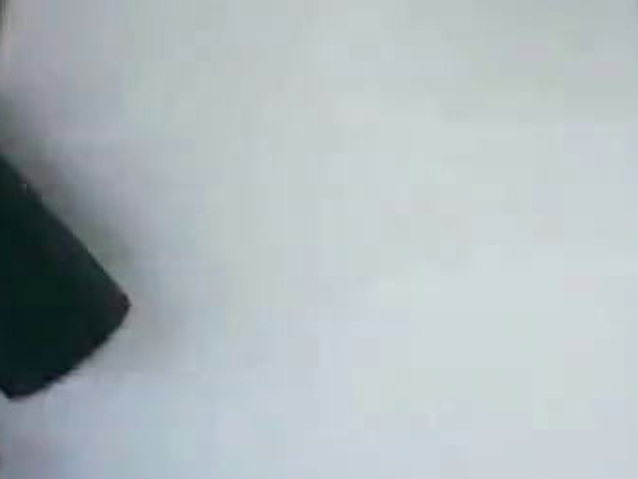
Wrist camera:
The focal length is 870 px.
Camera-to-spot at pixel (167, 387) range?
0.203 m.
Camera-to-spot at pixel (154, 451) range?
0.197 m.
Camera-to-spot at pixel (186, 311) range?
0.211 m.
Camera-to-spot at pixel (211, 340) range?
0.208 m.
Camera-to-spot at pixel (150, 33) range?
0.240 m.
Camera-to-spot at pixel (359, 303) range?
0.213 m.
Please report the distance between the lens and the spot at pixel (29, 460).
0.195 m.
